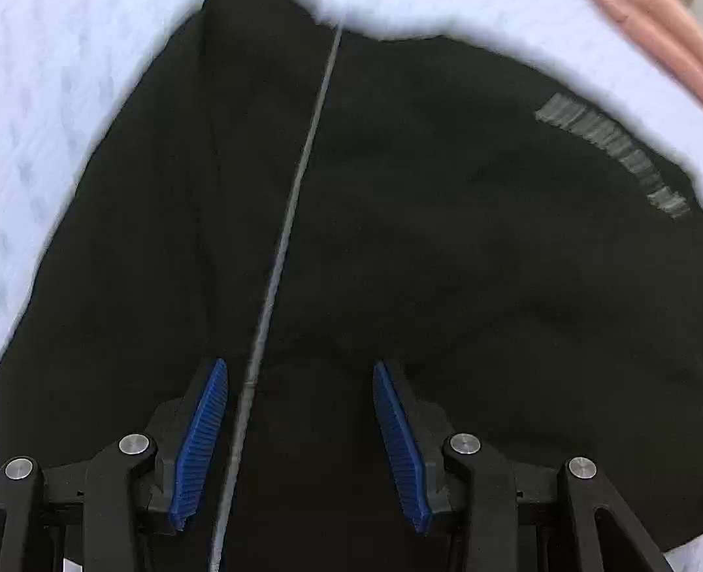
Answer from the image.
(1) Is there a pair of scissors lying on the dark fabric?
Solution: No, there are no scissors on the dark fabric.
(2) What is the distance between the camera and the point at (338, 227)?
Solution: 15.1 centimeters
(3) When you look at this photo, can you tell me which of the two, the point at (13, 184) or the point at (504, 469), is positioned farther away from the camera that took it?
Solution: the point at (13, 184)
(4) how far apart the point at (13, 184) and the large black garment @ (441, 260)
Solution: 23.3 centimeters
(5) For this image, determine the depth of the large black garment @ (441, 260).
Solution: 15.1 centimeters
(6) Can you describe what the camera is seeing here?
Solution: A dark piece of fabric, possibly a garment, is spread over a white textured surface. A thin pale line runs down it and a short grey striped patch sits near its upper right edge. Two gripper fingers with blue ribbed pads reach in from the bottom, and something pinkish shows in the top right corner.
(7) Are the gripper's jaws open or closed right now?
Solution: Open, with nothing gripped.
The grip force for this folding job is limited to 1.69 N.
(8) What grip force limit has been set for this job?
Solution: The grip force limit is 1.69 N.
